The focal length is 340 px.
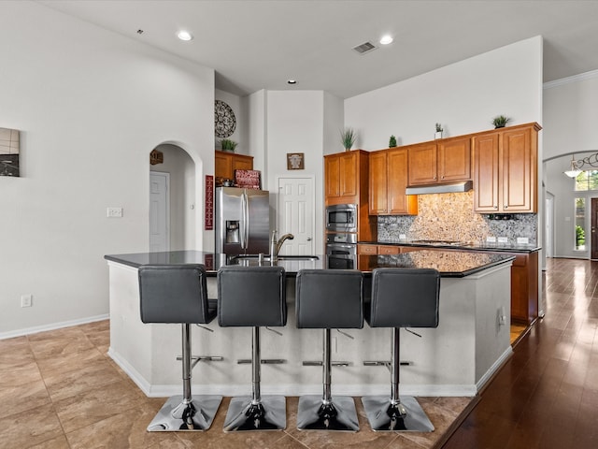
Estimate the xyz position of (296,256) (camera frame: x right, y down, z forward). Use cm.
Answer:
(-2, 28, 296)

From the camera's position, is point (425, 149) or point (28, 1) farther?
point (425, 149)

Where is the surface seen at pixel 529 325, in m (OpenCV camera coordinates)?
(2.68, 1.18, 3.91)

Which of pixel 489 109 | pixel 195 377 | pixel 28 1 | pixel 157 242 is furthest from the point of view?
pixel 157 242

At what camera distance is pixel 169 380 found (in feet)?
7.77

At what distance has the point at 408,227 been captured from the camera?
5652mm

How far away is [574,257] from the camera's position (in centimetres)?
1069

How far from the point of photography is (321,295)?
1.89 m

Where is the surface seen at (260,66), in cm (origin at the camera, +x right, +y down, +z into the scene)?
(-59, -241, 516)

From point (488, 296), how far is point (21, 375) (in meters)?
3.68

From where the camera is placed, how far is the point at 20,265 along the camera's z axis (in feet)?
11.7

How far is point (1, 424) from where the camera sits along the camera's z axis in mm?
2016

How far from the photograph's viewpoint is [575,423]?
6.75ft

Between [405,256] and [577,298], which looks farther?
[577,298]

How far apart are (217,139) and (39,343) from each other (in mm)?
3890

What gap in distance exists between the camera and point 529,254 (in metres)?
3.93

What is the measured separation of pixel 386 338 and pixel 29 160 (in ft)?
13.2

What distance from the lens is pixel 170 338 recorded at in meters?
2.37

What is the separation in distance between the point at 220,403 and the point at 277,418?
0.44 m

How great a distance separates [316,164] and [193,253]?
350 cm

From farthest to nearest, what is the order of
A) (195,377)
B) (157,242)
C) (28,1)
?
(157,242), (28,1), (195,377)

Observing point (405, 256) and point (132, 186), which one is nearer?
point (405, 256)

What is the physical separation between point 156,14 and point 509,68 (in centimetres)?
452
